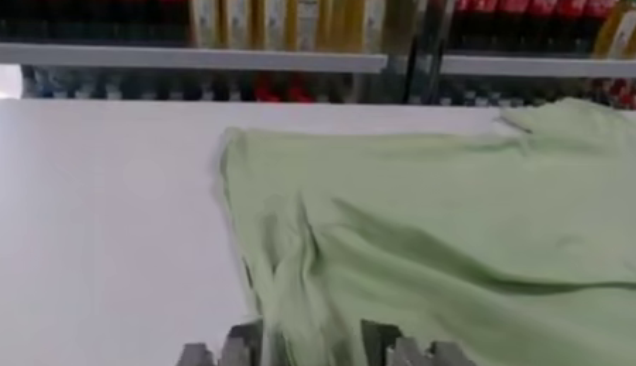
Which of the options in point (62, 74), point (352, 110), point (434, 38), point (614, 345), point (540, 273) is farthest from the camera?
point (62, 74)

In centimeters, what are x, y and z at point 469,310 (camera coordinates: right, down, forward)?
(8.5, 7.1, 26.2)

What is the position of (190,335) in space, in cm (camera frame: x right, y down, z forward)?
(-6.6, 7.8, 23.0)

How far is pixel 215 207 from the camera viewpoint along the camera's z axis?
1.107ft

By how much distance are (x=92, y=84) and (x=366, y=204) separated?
0.987 metres

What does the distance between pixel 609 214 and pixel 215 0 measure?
83.9cm

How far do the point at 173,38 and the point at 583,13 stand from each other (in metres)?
0.932

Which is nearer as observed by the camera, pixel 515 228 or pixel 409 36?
pixel 515 228

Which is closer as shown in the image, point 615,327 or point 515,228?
point 615,327

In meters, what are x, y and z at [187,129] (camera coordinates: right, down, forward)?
(-0.128, -0.052, 0.452)

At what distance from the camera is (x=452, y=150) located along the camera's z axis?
453mm

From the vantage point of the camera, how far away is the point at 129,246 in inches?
11.32

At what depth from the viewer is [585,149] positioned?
0.489m

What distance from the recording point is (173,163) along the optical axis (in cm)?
38.9

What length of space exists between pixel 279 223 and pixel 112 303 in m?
0.120

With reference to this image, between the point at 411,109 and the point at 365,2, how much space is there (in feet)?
1.854

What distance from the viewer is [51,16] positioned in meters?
0.929

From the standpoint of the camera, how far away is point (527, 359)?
0.782 feet

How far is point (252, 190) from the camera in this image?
356 millimetres

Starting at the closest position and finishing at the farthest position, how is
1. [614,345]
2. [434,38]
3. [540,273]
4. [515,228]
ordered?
[614,345] < [540,273] < [515,228] < [434,38]

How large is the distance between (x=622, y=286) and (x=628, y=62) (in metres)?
1.101

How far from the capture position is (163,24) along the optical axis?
0.982 meters

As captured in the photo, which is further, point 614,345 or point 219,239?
point 219,239
